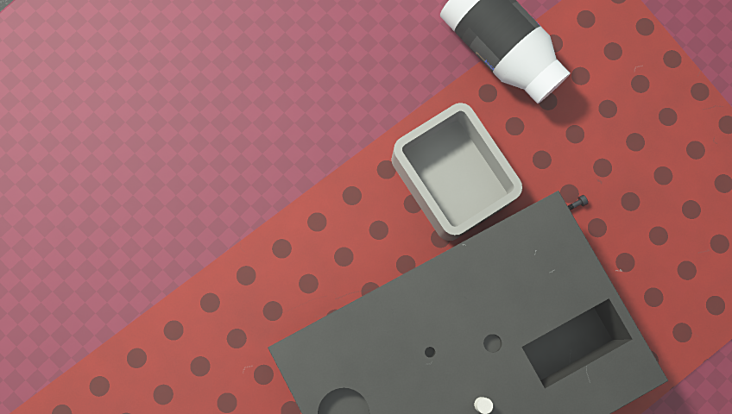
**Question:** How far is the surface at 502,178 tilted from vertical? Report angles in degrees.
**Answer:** 1°

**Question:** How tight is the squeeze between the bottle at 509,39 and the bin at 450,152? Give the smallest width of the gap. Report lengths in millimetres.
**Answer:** 33 mm

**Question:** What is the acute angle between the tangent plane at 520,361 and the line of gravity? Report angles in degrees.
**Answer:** 90°

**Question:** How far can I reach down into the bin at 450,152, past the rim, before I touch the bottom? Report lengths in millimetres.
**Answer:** 27 mm

